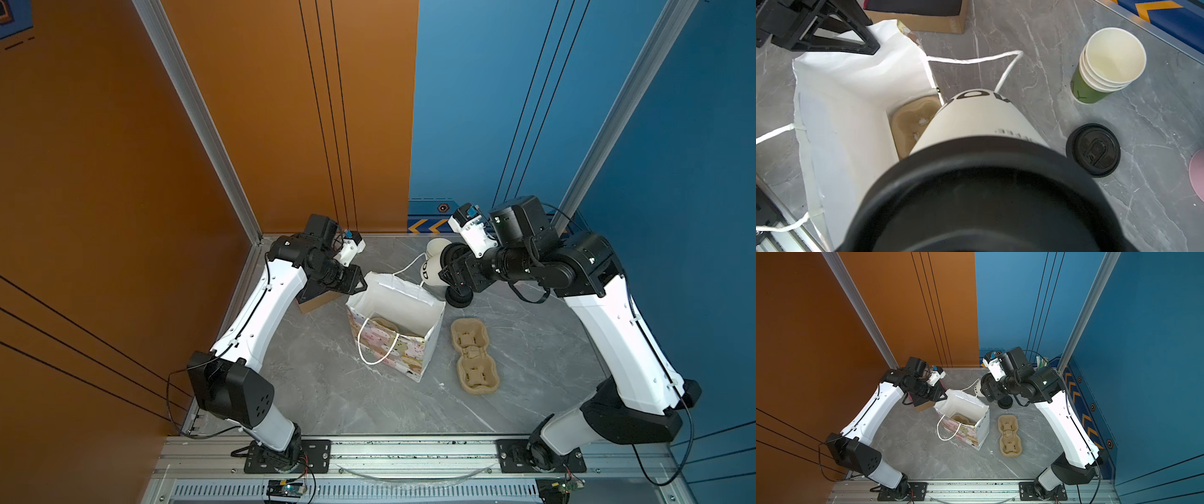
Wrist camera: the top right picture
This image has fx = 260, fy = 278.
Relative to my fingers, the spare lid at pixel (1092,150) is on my right.
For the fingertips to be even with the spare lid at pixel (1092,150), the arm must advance 29.8 cm.
